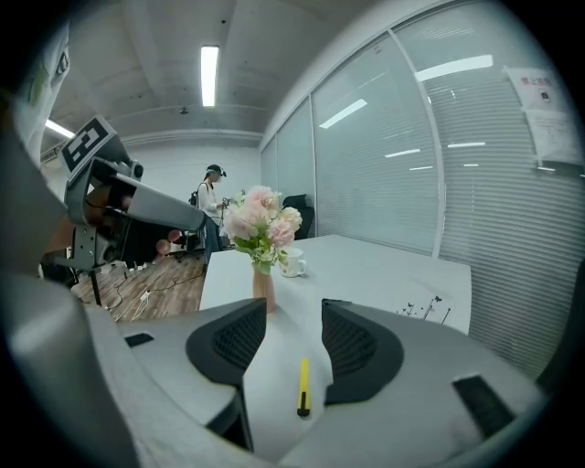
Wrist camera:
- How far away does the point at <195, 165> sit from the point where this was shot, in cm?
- About 271.7 cm.
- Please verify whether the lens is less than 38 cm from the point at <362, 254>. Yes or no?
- No.
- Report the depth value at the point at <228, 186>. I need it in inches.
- It's about 122.9 in away.
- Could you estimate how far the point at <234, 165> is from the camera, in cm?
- 310.8 cm.
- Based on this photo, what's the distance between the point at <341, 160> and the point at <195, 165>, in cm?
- 335.9 cm or so.
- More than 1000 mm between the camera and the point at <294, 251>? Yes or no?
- No.
